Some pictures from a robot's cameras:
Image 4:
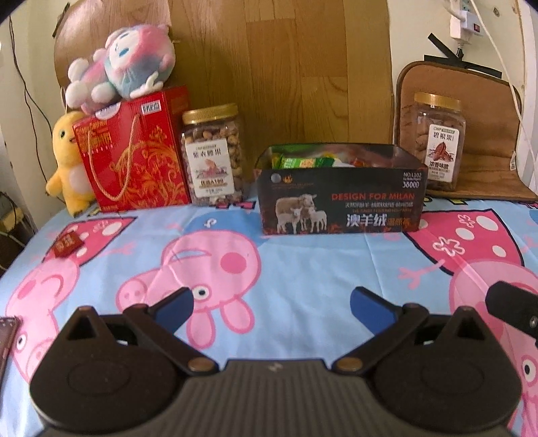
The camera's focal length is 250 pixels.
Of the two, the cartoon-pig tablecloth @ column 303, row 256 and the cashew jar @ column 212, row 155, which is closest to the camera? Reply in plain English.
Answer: It's the cartoon-pig tablecloth.
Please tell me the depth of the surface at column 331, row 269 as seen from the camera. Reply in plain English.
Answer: Somewhere near 23.3 cm.
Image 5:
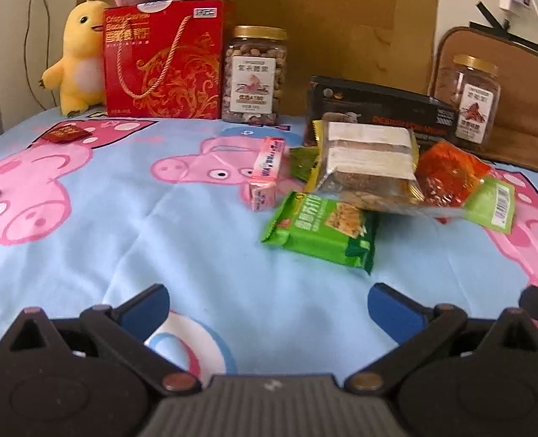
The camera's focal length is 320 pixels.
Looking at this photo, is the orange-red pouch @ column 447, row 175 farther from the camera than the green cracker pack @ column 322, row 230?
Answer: Yes.
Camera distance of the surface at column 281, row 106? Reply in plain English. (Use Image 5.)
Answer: Roughly 53.3 cm from the viewpoint.
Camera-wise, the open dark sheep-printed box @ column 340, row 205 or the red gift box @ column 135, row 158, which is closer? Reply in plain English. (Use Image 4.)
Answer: The open dark sheep-printed box is closest.
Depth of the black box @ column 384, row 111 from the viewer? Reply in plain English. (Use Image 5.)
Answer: Maybe 33.6 cm.
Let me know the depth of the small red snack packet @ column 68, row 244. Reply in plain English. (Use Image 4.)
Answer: 30.2 cm.
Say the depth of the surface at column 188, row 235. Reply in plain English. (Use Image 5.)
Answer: Maybe 21.1 cm.
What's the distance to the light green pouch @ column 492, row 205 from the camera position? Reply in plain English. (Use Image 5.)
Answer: The light green pouch @ column 492, row 205 sits about 24.9 cm away.
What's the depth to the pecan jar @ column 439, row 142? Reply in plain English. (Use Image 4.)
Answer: Depth: 31.1 cm.
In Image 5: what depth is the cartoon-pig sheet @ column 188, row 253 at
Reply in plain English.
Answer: It's about 19.6 cm away.
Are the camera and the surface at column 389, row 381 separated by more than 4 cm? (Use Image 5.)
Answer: Yes.
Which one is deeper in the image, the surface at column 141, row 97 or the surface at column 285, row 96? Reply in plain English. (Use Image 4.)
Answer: The surface at column 285, row 96 is the farther one.
